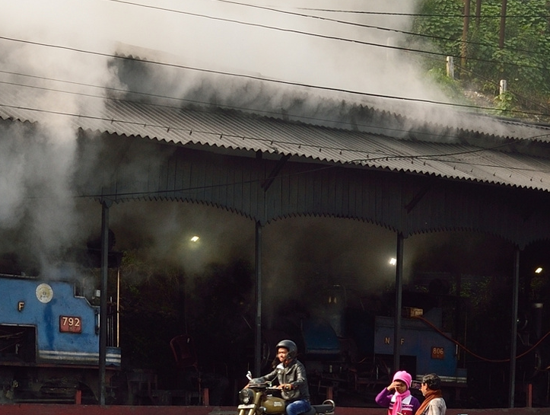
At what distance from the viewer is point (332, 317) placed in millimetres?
25323

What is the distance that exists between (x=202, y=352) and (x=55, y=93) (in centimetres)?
759

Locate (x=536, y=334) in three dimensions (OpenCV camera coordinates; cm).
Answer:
(609, 296, 2881)

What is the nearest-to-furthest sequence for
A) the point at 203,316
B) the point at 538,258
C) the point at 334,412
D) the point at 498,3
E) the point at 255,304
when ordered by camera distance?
the point at 334,412, the point at 255,304, the point at 203,316, the point at 538,258, the point at 498,3

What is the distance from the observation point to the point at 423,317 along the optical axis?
86.8ft

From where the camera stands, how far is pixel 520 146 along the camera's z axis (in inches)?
1119

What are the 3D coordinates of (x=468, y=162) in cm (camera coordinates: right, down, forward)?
(385, -90, 2447)

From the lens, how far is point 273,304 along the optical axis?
26.0 meters

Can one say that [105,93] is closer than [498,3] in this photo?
Yes

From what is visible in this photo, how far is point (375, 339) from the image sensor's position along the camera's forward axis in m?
25.0

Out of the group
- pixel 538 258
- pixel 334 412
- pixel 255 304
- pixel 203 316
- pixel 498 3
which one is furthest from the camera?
pixel 498 3

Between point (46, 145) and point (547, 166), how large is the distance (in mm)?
12785

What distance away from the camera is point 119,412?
1895 centimetres

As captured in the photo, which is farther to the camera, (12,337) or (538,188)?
(538,188)

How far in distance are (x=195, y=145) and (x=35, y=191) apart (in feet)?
8.78

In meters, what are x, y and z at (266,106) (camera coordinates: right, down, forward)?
(-0.16, -1.94, 23.48)

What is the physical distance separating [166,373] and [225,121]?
18.9ft

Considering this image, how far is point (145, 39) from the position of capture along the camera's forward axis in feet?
78.2

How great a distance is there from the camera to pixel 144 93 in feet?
71.1

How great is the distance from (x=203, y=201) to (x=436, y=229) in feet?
18.8

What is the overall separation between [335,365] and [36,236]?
746 cm

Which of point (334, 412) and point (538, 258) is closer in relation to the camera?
point (334, 412)

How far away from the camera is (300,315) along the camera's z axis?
25044mm
